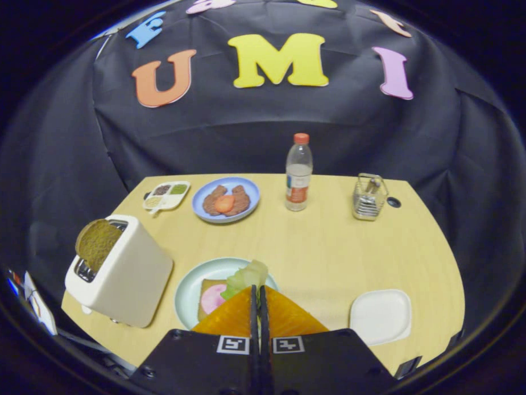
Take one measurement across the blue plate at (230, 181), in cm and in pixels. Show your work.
Real size: about 20.8 cm
Opposite edges: (193, 208), (259, 191)
Apparent size = sqrt((259 - 193)^2 + (208 - 191)^2) = 68 px
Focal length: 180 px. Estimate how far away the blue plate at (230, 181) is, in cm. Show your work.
Depth = focal length * real size / apparent size = 180 * 20.8 / 68 = 55.1 cm
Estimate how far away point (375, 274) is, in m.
0.320
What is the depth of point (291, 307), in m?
0.104
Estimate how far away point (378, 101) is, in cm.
48.3
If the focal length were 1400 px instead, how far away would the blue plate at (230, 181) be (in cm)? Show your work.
Depth = focal length * real size / apparent size = 1400 * 20.8 / 68 = 428.2 cm
